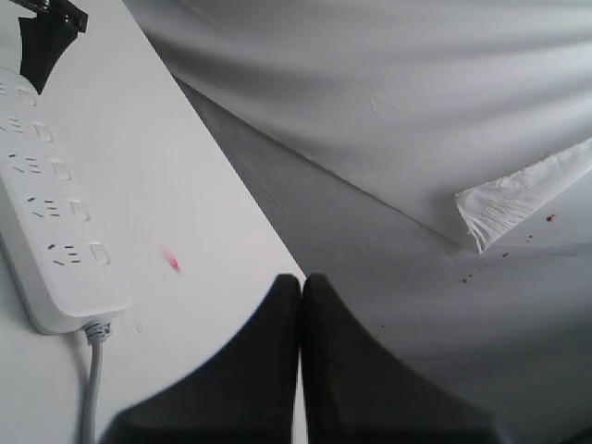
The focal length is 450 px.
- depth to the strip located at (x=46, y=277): 30.5 centimetres
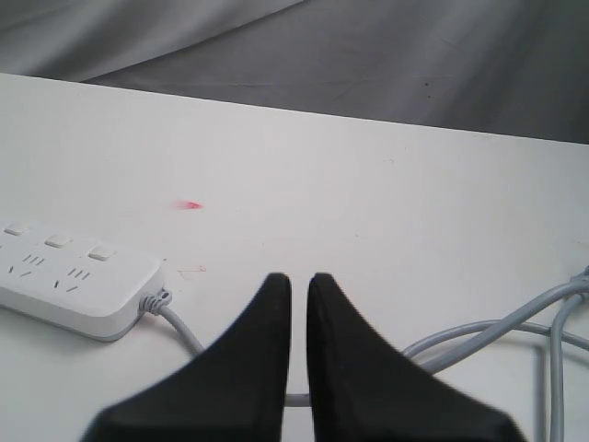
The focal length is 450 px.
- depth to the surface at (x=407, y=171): 55.7 centimetres
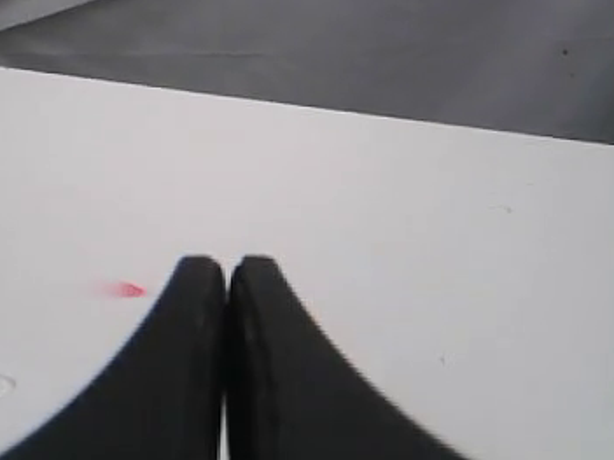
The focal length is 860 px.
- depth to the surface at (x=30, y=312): 46.8 centimetres
